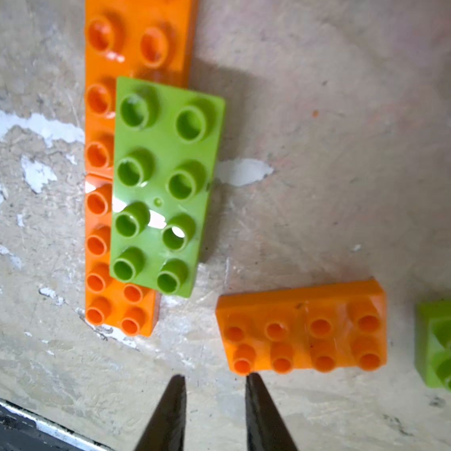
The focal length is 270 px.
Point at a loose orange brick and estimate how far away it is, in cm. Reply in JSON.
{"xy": [302, 329], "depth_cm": 10.5}
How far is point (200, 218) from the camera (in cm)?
8.7
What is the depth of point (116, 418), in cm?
16.4
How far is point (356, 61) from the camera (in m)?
0.081
